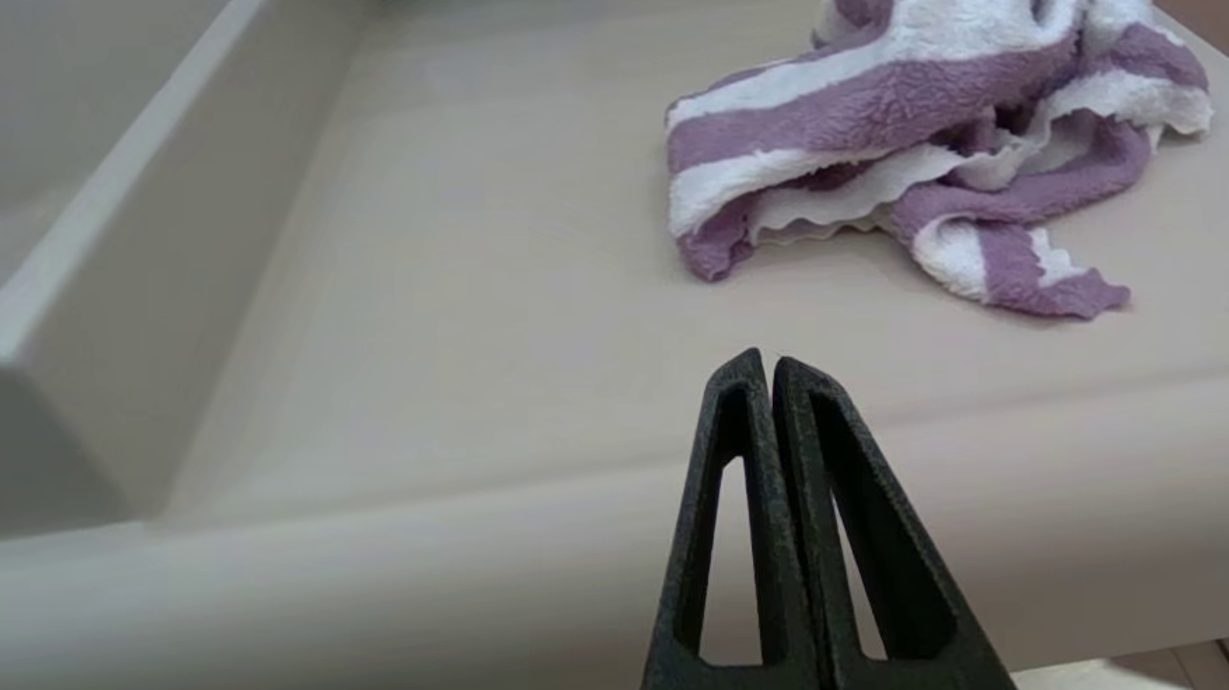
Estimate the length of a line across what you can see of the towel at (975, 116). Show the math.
Actual span ≈ 18.3 cm
Endpoints: (666, 116), (1211, 116)
Span in the image = 1211 − 666 = 545 px
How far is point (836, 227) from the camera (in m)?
0.29
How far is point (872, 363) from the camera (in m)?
0.24
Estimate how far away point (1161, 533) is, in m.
0.22
